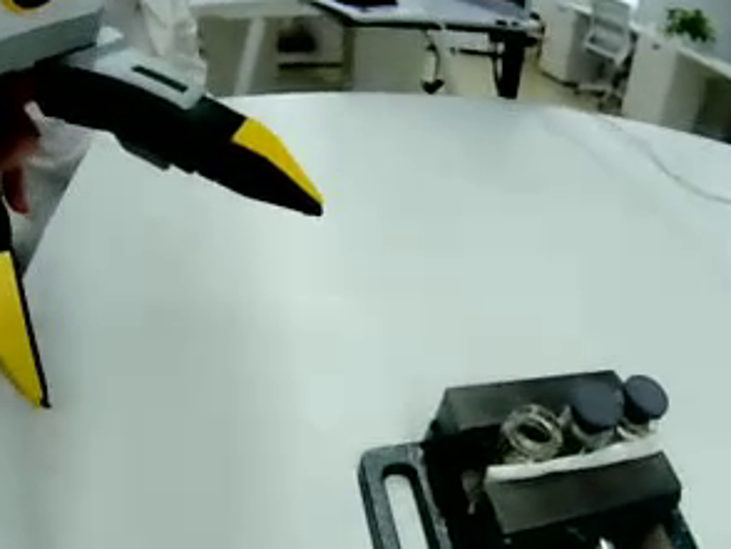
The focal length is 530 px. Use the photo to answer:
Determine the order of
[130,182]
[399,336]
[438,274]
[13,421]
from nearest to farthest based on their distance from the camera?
1. [13,421]
2. [399,336]
3. [438,274]
4. [130,182]

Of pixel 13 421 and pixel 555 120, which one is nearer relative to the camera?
pixel 13 421

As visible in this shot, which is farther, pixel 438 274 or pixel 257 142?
pixel 438 274

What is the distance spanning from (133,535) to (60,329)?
140mm

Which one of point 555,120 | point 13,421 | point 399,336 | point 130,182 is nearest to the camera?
point 13,421

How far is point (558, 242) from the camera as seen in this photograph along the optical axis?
1.207 feet

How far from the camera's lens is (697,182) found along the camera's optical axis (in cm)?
55.0

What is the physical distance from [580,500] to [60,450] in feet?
0.676

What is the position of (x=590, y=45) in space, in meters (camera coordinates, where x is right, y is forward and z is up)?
(1.790, 3.614, 1.840)

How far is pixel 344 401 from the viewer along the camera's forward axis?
23.0cm

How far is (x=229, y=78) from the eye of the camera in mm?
2657

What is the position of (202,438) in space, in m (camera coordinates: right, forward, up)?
(-0.068, 0.205, -0.068)

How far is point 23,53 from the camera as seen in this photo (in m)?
0.161

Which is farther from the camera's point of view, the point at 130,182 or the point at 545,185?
the point at 545,185

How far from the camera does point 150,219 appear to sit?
1.156ft

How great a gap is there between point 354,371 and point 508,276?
5.18 inches

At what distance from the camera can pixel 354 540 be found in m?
0.174

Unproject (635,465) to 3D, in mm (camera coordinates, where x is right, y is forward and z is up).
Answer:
(98, 161, -62)

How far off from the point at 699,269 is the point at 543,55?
170.92 inches

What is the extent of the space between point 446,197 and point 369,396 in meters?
0.217

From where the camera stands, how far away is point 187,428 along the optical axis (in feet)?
0.685

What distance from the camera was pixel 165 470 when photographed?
0.623ft

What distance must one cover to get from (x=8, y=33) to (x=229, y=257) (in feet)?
0.637
